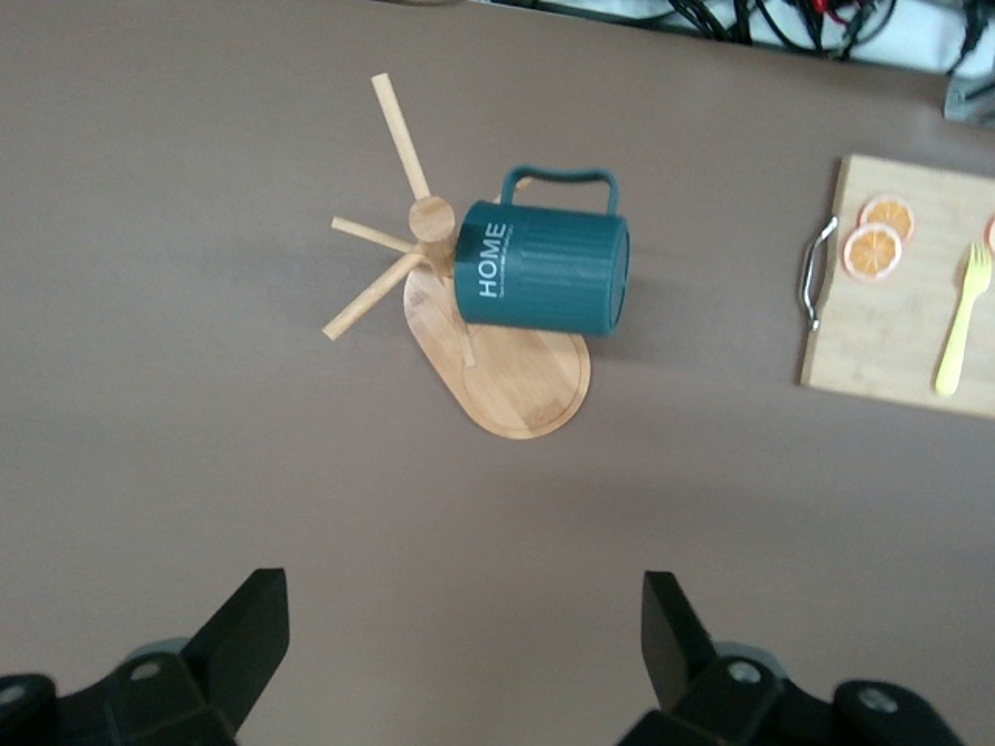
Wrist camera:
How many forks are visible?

One fork

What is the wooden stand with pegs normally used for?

It is used for hanging mugs.

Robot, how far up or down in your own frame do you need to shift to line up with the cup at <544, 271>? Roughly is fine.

0.11 meters up.

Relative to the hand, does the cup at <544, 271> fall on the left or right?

Right.

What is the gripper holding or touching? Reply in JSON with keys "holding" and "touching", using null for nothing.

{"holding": null, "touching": null}

